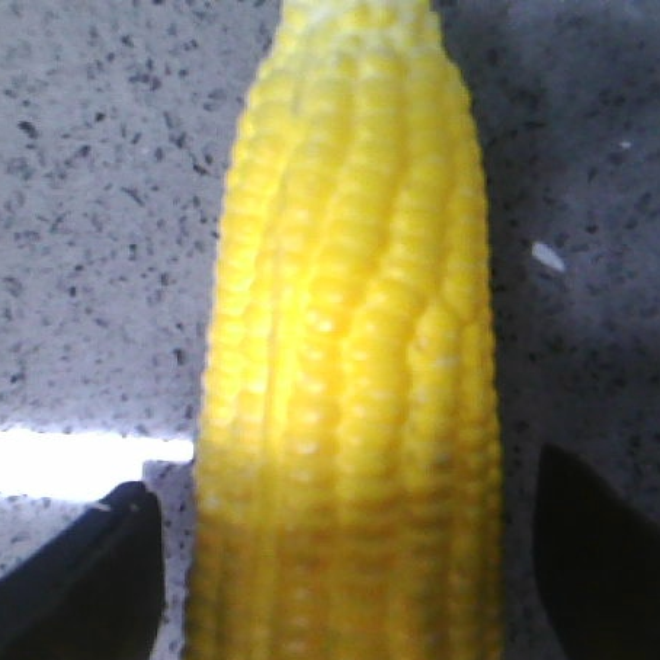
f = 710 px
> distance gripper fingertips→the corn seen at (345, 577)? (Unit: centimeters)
~2.0 cm
